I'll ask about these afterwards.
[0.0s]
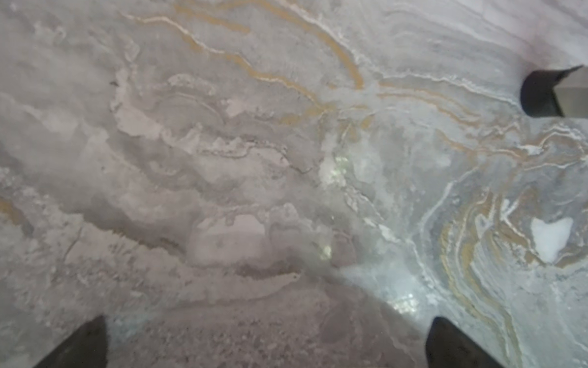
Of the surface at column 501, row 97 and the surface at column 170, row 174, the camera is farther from the surface at column 501, row 97.
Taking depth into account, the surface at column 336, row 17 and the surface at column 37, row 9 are 0.081 m apart.
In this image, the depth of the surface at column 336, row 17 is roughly 0.097 m.
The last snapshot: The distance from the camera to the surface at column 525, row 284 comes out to 0.146 m.
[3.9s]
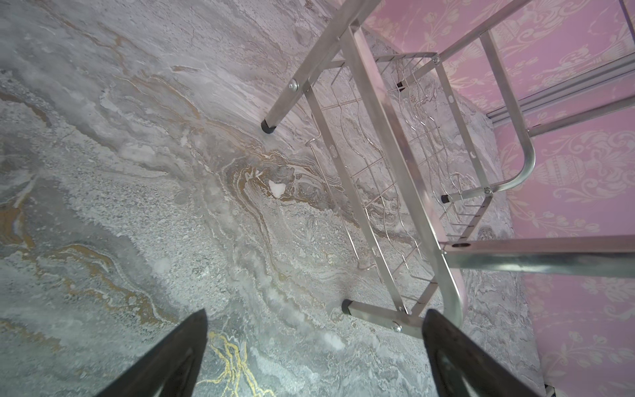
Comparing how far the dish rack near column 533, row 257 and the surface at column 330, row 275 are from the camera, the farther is the surface at column 330, row 275.
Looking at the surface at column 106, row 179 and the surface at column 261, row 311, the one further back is the surface at column 261, row 311.
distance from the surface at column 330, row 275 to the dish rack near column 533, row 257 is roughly 0.195 m
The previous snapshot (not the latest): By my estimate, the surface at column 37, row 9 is 0.074 m from the camera.
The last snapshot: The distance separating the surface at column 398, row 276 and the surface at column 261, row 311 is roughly 0.216 m.
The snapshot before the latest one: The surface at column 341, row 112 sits 0.104 m from the camera.
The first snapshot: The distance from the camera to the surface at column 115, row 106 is 0.084 m.
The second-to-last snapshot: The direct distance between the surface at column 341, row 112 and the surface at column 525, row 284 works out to 0.106 m.
